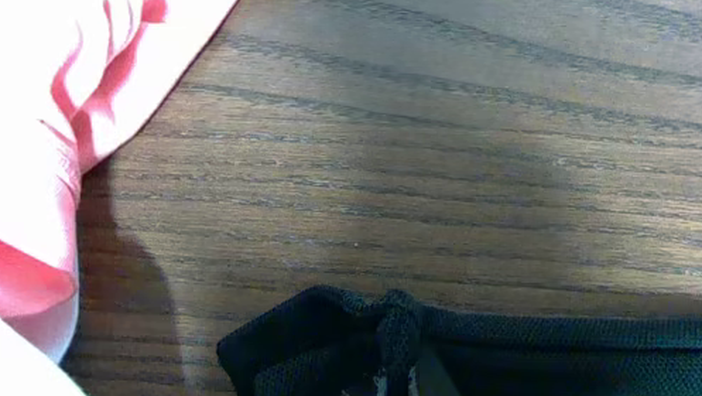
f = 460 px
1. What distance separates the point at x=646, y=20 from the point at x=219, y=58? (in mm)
Best guess: 115 millimetres.
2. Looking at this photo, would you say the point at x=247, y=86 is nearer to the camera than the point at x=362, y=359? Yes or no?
no
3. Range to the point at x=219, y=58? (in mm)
Approximately 123 millimetres.
